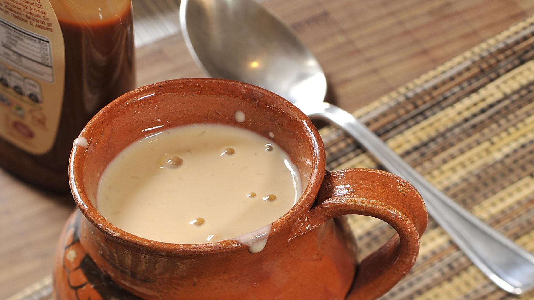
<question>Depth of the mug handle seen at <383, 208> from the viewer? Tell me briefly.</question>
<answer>Depth: 0.287 m.</answer>
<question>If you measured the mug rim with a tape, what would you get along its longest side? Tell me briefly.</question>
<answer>It's about 0.073 m long.</answer>
